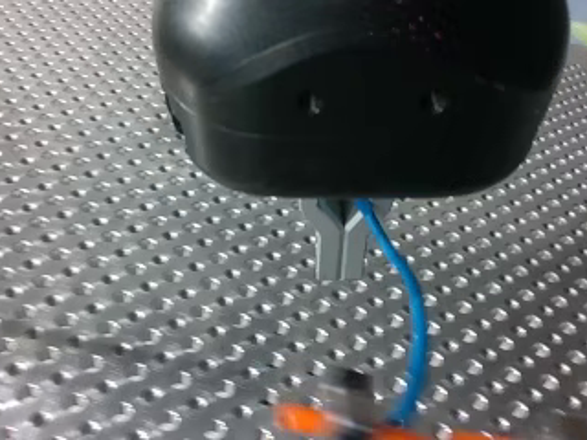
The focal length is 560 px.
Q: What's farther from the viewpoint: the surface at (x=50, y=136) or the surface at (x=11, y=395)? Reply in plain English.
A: Depth comparison of the surface at (x=50, y=136) and the surface at (x=11, y=395): the farther is the surface at (x=50, y=136).
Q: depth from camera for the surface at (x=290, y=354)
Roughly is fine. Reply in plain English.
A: The camera sees the surface at (x=290, y=354) at a depth of 272 mm.
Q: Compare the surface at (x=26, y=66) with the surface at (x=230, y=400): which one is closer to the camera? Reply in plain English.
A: Looking at the surface at (x=26, y=66) and the surface at (x=230, y=400), the camera sits closer to the surface at (x=230, y=400).
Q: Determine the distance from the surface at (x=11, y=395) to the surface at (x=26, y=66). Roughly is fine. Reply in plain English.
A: The distance separating the surface at (x=11, y=395) and the surface at (x=26, y=66) is roughly 288 mm.
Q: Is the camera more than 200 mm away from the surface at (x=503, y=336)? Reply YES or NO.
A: YES
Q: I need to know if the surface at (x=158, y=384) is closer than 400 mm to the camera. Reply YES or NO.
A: YES
